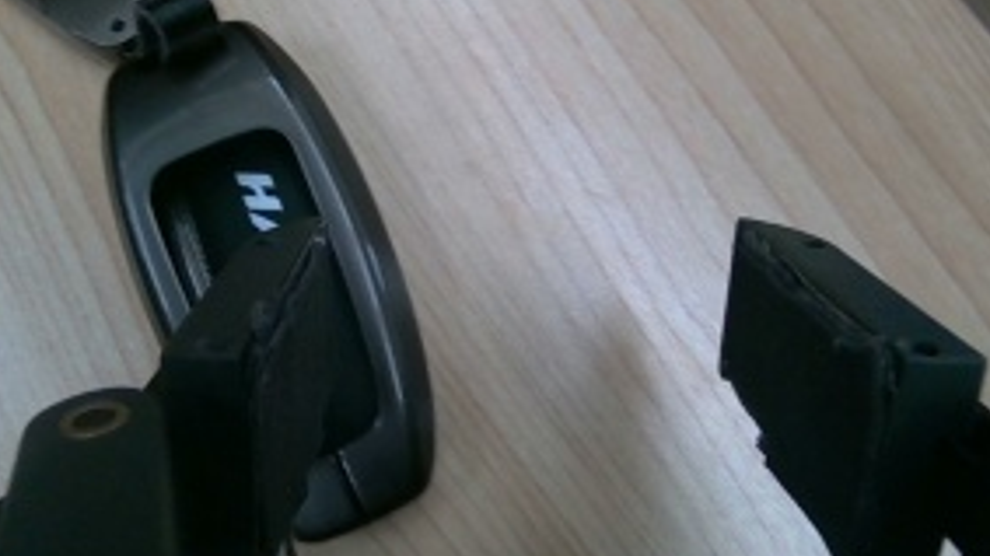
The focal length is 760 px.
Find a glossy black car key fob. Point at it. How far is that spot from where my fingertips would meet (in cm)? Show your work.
Where the fingertips would meet: at (524, 274), depth ≈ 11.2 cm
Glossy black car key fob: at (232, 159), depth ≈ 12.9 cm
Forward = object depth − fingertip depth = 12.9 − 11.2 = 1.7 cm
Right of the fingertips ≈ -4.8 cm
Down from the fingertips ≈ -1.9 cm
Distance = √(forward² + right² + down²) = √(1.7² + (-4.8)² + (-1.9)²) = 5.4 cm
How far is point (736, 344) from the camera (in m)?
0.097
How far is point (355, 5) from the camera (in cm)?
15.4
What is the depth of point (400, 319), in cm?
12.5
